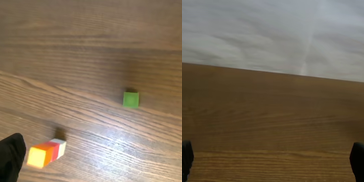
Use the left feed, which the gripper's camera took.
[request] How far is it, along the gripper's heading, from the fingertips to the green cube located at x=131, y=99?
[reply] Close to 17.1 cm.
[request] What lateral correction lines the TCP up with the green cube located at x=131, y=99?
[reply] Close to 3.5 cm to the right.
